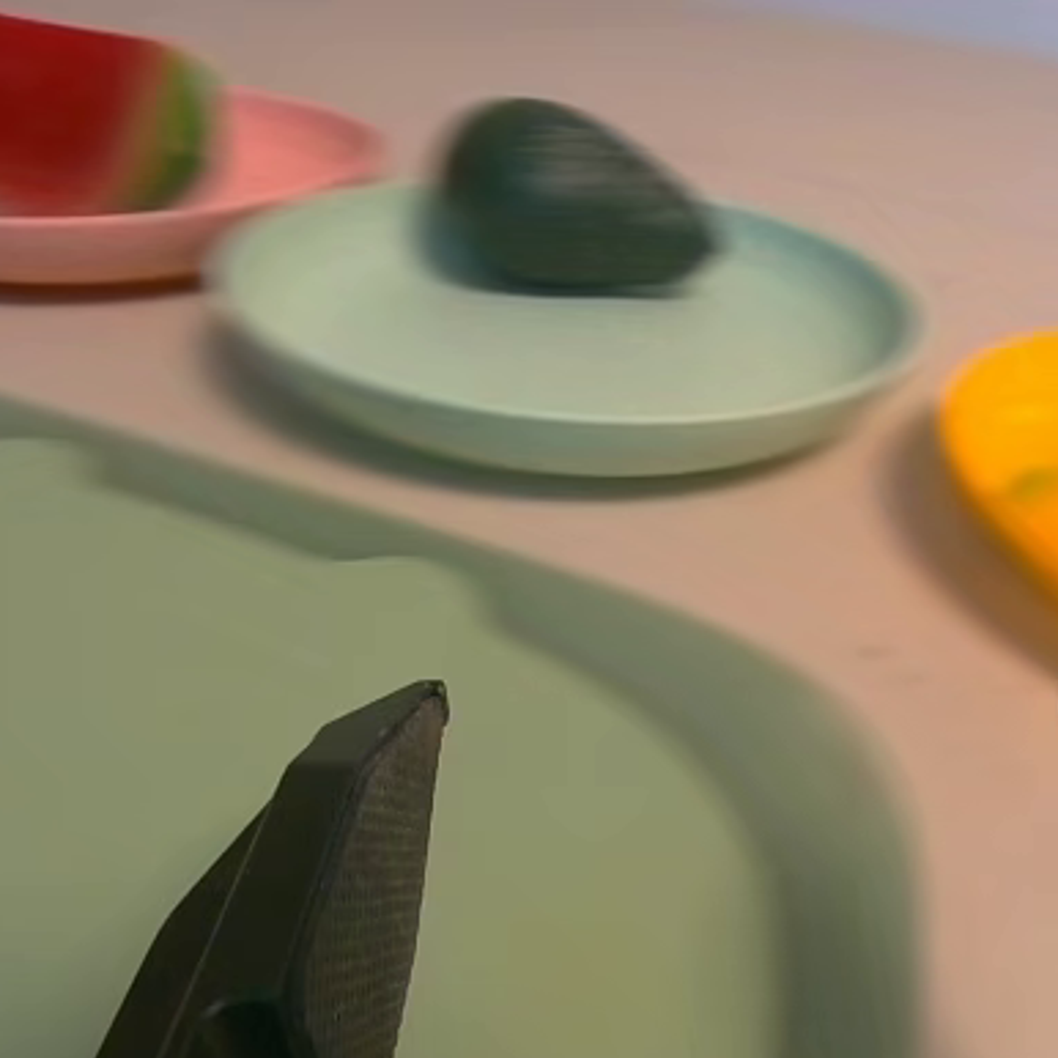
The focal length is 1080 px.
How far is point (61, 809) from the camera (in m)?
0.162
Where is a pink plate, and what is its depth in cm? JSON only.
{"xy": [154, 242], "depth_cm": 30.4}
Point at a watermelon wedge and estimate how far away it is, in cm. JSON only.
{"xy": [45, 119], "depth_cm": 31.3}
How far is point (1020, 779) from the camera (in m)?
0.186
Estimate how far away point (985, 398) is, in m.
0.269
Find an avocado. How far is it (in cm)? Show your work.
Pixel: (557, 204)
Endpoints: (450, 142), (683, 276)
Apparent size = sqrt((683 - 450)**2 + (276 - 142)**2) = 269 px
True size ~ 7.7 cm
Depth = focal length * true size / apparent size = 1080 * 7.7 / 269 = 30.9 cm
